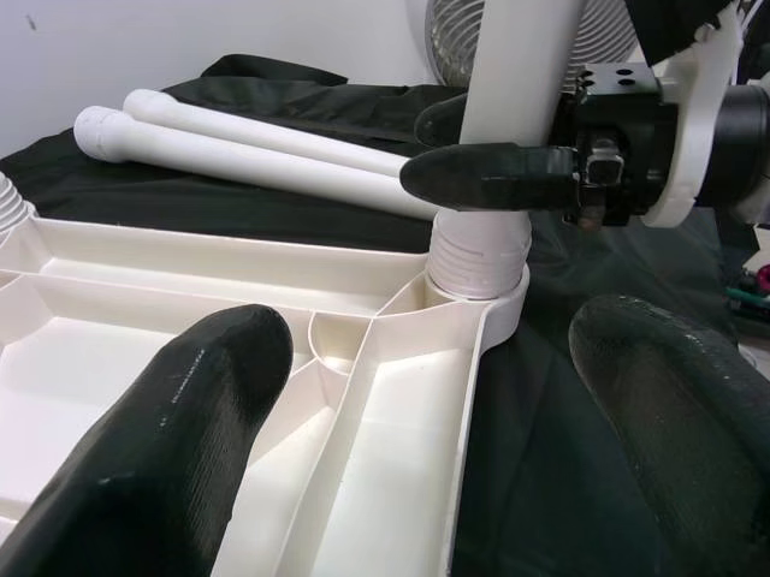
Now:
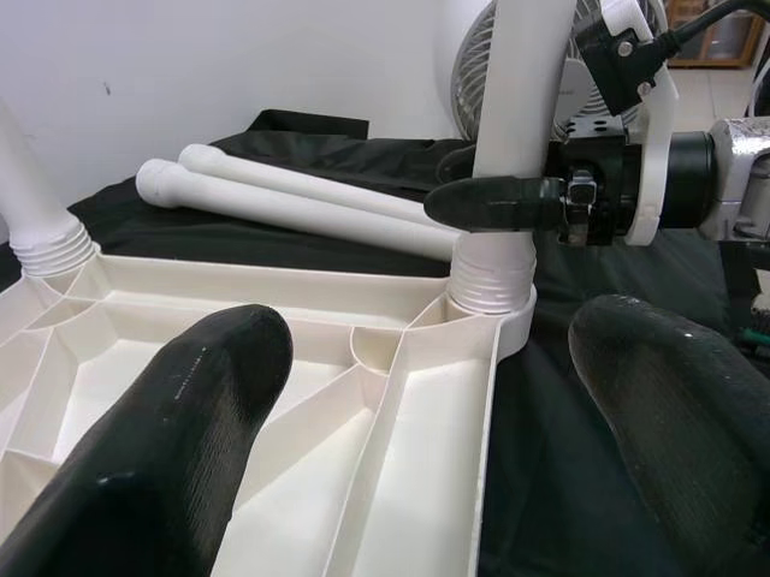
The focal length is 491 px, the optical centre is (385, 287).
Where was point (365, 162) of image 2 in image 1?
[333, 111]
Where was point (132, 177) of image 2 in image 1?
[70, 128]
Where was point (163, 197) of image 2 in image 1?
[106, 150]
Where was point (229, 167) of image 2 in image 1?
[182, 116]
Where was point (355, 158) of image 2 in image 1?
[323, 105]
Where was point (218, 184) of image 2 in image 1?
[168, 135]
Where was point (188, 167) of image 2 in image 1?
[135, 116]
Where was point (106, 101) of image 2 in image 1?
[31, 37]
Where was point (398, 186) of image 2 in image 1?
[370, 137]
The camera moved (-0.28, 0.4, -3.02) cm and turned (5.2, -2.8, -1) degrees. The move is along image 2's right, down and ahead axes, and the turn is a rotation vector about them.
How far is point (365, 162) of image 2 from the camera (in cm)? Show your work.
Match in image 1: (333, 111)
Lens distortion: small
With the camera's turn undone = (333, 111) rotated by (-5.2, 2.8, 1) degrees = (361, 160)
Shift in x = 361 - 365 = -4 px, too small to triangulate
Estimated depth: about 52.6 cm
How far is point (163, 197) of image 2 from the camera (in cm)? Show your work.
Match in image 1: (106, 150)
Lens distortion: small
With the camera's turn undone = (106, 150) rotated by (-5.2, 2.8, 1) degrees = (144, 195)
Shift in x = 144 - 163 = -19 px
Pixels from centre = 144 - 385 = -241 px
Depth = (focal length * move right - pixels from centre * move ahead) / shift = (491 * (-0.28) - (-241) * (-3.02)) / (-19) = (-137.48 - 727.82) / (-19) = -865.3 / (-19) = 45.5 cm
